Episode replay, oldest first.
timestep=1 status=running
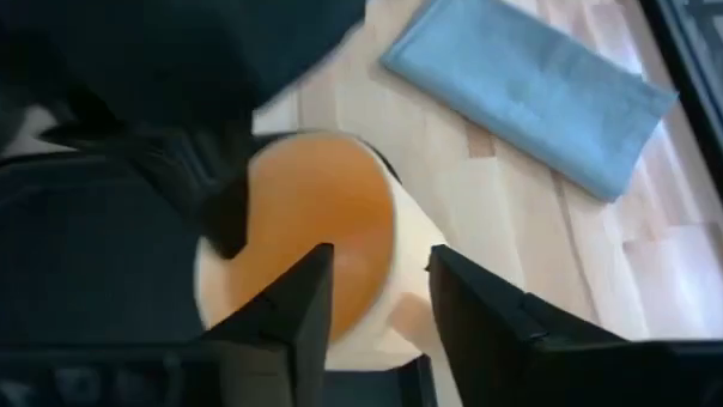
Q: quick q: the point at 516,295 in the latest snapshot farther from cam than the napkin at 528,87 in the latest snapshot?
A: No
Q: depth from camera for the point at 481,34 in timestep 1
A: ~14.5 in
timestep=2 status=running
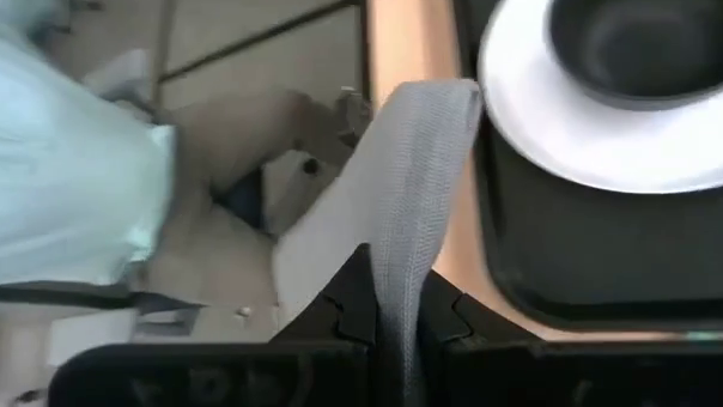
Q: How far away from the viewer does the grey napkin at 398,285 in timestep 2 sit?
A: ~3.3 in
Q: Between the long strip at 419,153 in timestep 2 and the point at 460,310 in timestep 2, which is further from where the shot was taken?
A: The long strip at 419,153 in timestep 2
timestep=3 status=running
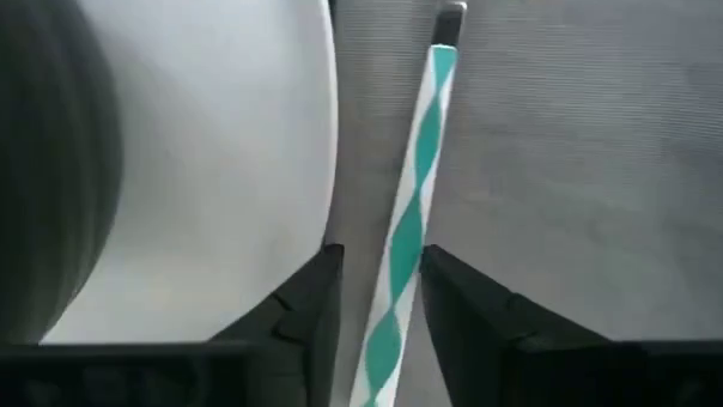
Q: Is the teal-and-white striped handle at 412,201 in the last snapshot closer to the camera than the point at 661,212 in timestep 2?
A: Yes
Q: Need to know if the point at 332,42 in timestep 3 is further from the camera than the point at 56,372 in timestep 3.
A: Yes
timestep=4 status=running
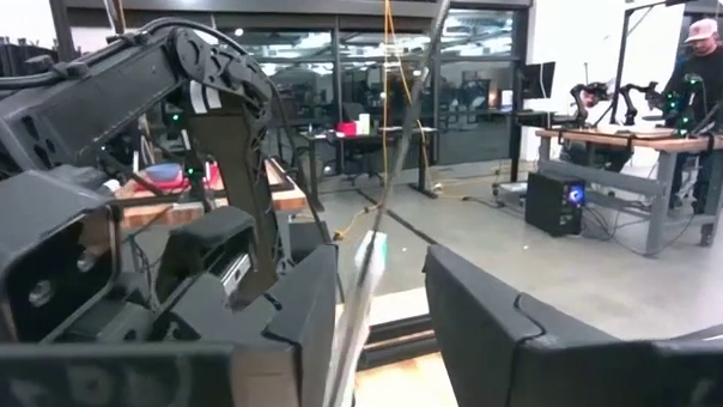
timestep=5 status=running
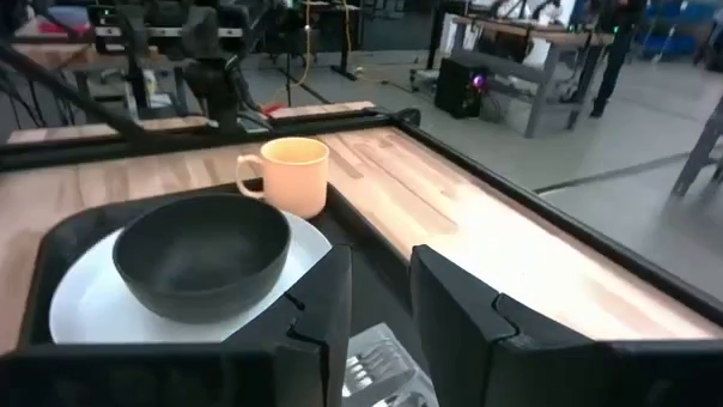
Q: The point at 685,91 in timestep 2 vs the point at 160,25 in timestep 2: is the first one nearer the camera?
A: Yes
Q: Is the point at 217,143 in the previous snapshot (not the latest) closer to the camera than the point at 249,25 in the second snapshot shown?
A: Yes
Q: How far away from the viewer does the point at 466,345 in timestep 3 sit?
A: ~3.0 in
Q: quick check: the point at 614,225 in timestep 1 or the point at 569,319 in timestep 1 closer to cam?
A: The point at 569,319 in timestep 1
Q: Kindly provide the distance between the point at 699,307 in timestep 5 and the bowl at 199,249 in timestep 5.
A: ~21.1 in
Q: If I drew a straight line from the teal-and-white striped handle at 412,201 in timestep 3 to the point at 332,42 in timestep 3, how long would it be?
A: ~1.9 in
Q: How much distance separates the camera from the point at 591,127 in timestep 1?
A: ~13.3 in
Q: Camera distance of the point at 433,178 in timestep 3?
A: ~4.4 in
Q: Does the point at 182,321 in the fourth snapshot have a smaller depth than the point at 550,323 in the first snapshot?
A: No
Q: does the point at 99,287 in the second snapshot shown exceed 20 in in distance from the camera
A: Yes
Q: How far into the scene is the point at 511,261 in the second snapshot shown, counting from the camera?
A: ~13.9 in
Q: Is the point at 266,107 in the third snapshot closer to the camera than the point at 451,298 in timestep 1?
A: No
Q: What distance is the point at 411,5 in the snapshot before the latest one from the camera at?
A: ~182.3 in
